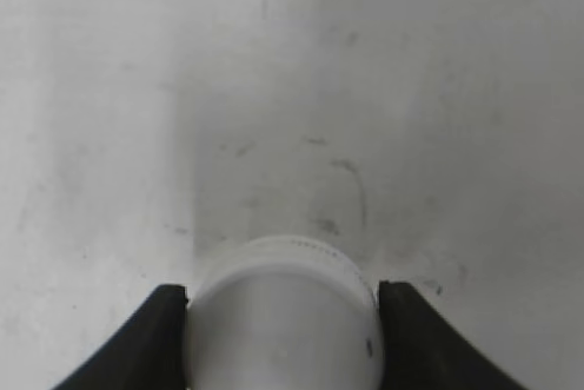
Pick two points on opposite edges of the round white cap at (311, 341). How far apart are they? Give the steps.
True size ≈ 3.7 cm
Opposite edges: (186, 341), (382, 341)
Apparent size = 382 − 186 = 196 px
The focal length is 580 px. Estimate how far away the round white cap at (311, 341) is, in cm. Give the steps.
Distance from the camera = focal length × true size / apparent size = 580 × 3.7 / 196 = 10.9 cm
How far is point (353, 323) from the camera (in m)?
0.108
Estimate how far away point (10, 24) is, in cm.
12.3
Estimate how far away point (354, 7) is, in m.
0.116
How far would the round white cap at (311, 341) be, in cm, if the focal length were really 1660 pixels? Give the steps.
Distance from the camera = focal length × true size / apparent size = 1660 × 3.7 / 196 = 31.3 cm
